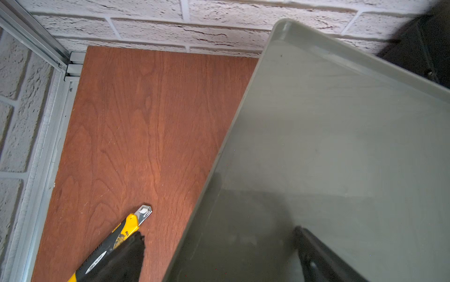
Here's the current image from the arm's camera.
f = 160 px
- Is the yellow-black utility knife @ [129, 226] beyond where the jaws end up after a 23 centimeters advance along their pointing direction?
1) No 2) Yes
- 1)
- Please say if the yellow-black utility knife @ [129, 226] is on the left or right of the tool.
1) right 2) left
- 2)
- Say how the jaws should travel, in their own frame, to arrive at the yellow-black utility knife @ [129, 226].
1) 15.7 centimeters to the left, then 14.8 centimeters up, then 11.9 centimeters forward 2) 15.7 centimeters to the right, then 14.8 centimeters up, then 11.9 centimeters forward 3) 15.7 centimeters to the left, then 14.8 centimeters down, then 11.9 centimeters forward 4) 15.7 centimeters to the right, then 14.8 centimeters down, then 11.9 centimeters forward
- 3)
